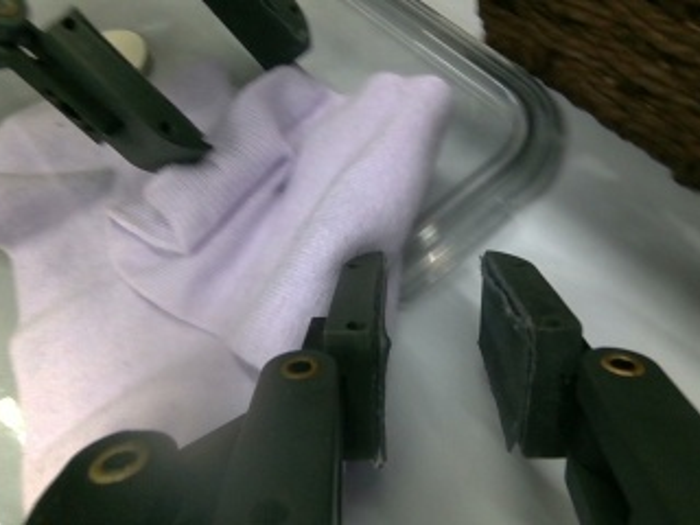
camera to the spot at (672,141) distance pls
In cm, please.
11.3

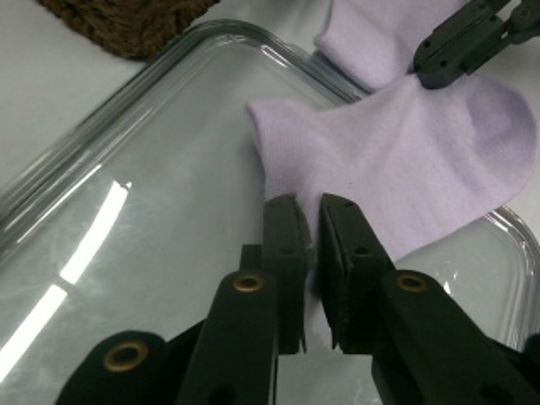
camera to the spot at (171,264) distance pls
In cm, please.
12.7

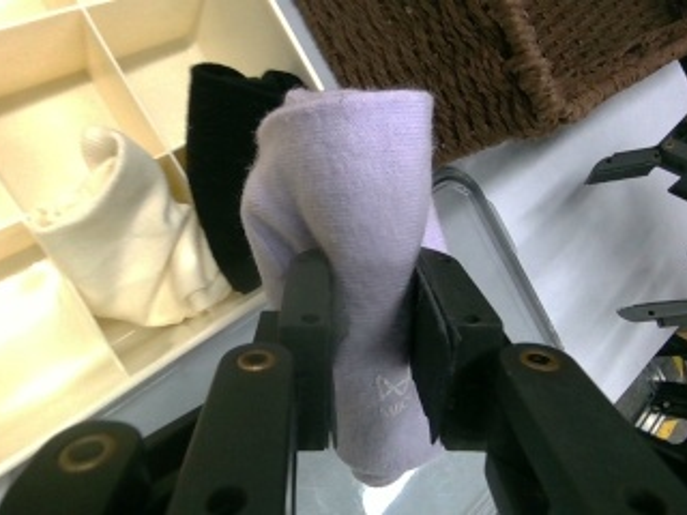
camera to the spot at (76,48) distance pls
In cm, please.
19.2

